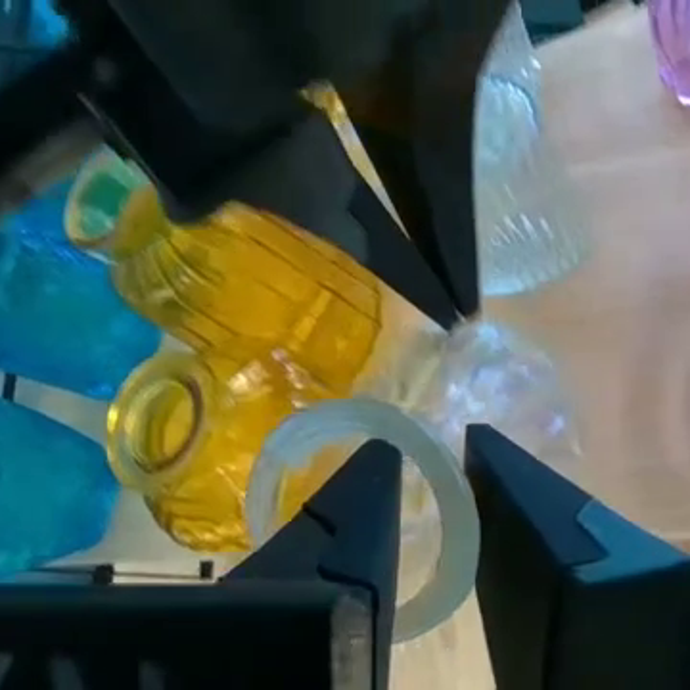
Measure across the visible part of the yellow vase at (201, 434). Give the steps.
Actual size ~ 5.1 cm
Endpoints: (157, 522), (242, 357)
Size in pixels = sqrt((242 - 157)**2 + (522 - 357)**2) = 186 px
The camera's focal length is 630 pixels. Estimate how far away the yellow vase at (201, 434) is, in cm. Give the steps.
Depth = focal length * actual size / size in pixels = 630 * 5.1 / 186 = 17.3 cm
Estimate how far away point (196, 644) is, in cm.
3.6
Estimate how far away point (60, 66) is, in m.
0.10
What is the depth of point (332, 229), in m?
0.12
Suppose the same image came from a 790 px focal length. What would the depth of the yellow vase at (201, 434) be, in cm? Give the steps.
Depth = focal length * actual size / size in pixels = 790 * 5.1 / 186 = 21.7 cm
